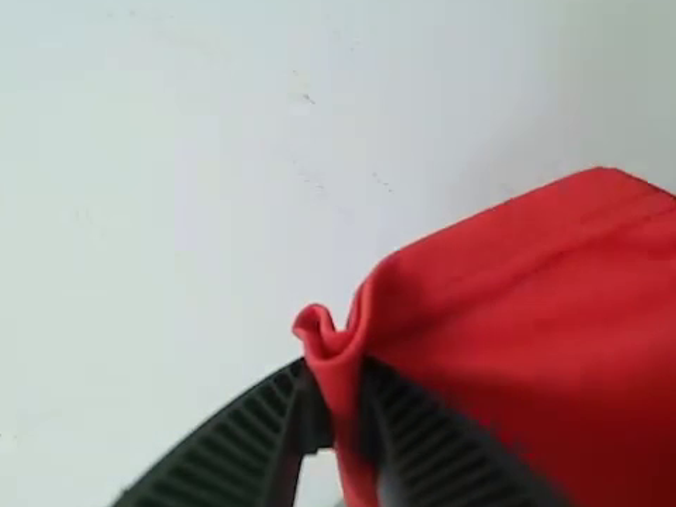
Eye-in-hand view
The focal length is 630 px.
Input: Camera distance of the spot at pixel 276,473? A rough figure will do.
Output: Roughly 10 cm from the viewpoint.
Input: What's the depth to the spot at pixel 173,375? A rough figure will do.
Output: About 35 cm from the camera.
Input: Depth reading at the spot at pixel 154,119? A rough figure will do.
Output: Its depth is about 28 cm.
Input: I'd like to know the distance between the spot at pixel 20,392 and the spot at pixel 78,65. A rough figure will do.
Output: roughly 18 cm
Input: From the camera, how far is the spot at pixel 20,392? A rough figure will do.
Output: Depth: 34 cm.
